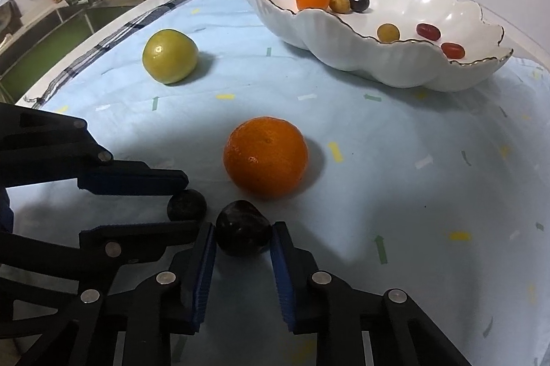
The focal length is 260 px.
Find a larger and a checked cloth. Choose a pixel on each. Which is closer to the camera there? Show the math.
Larger: pixel (242, 228), depth ≈ 11.2 cm
Checked cloth: pixel (101, 49), depth ≈ 28.0 cm
Comparison: 11.2 < 28.0
Closer: larger
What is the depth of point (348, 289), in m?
0.069
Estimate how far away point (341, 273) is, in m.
0.112
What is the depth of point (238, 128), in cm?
13.8
